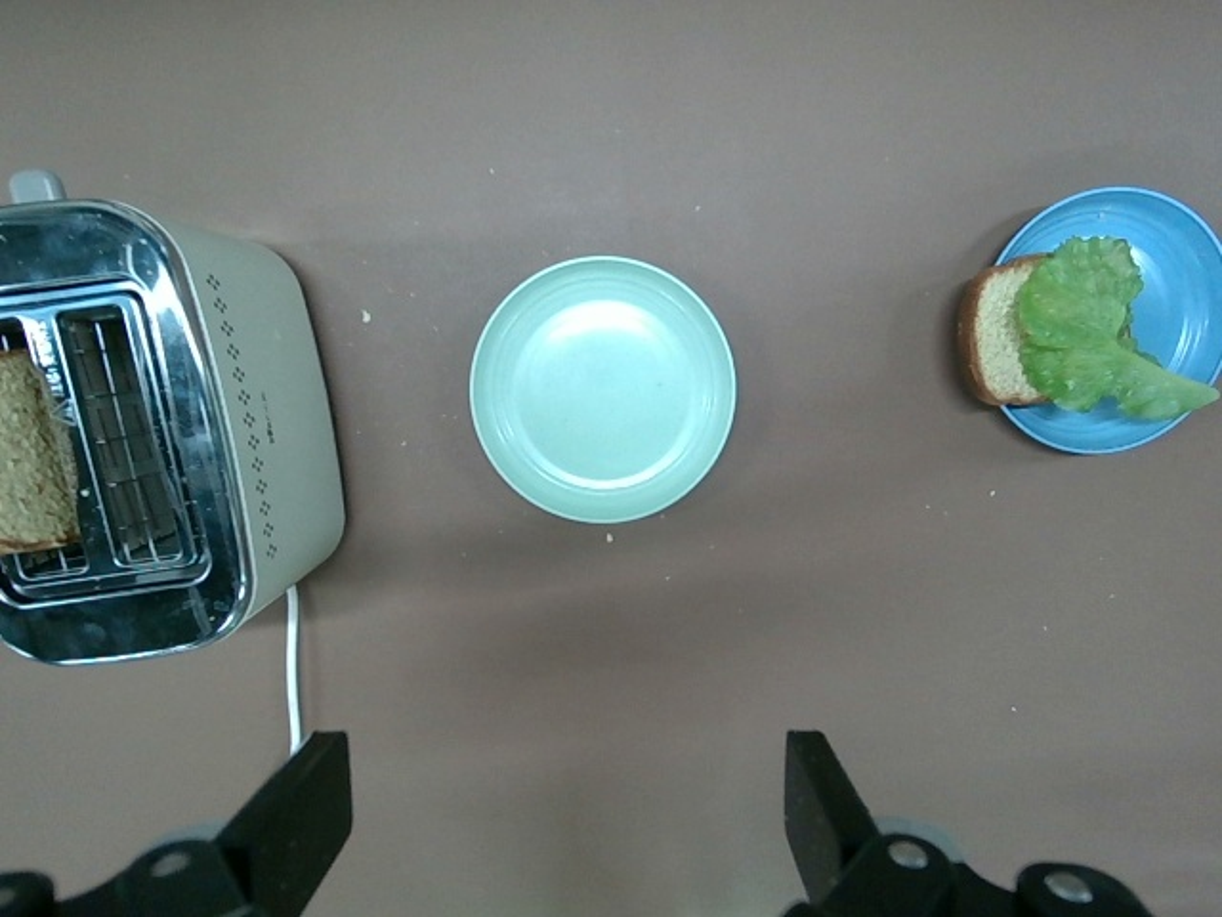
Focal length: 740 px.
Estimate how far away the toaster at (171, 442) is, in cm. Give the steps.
True size ≈ 23.7 cm
Edge pixels: (171, 222), (171, 652)
Apparent size = 652 − 222 = 430 px
Distance from the camera = focal length × true size / apparent size = 740 × 23.7 / 430 = 40.8 cm
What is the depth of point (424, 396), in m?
0.574
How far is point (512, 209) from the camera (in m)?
0.553
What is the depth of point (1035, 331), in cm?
52.7
